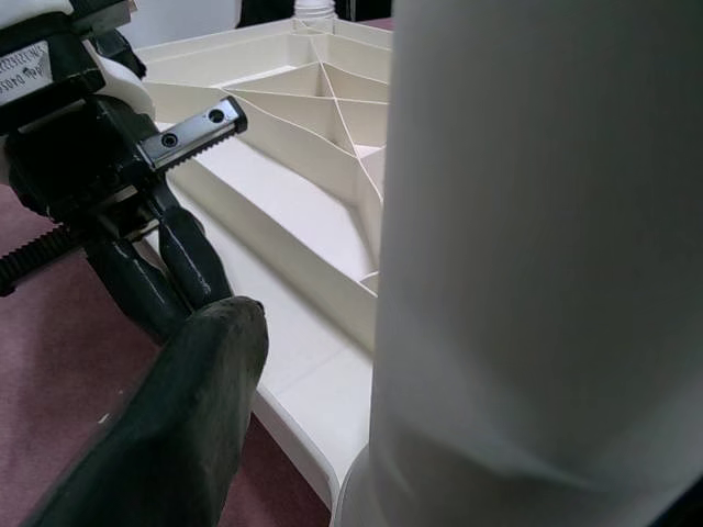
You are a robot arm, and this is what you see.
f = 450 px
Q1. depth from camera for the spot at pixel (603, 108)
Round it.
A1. About 7 centimetres.

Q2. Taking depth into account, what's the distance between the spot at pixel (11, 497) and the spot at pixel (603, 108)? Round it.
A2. About 24 centimetres.

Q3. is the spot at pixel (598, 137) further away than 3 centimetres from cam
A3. Yes.

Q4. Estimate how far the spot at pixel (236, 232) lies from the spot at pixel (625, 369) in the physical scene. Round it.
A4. About 22 centimetres.

